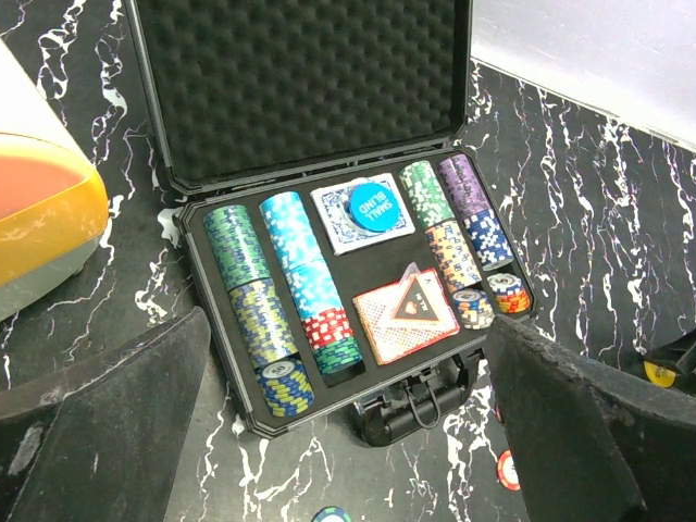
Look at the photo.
<question>If I'm looking through this camera, how far away is the spot at (571, 89)? [mm]</question>
<answer>715</answer>
<question>Does the camera see the spot at (143, 499) from a shorter distance than the spot at (662, 471)?</question>
<answer>No</answer>
<question>Determine whether the spot at (19, 136) is located at a distance greater than 300 millimeters from the camera.</question>
<answer>No</answer>
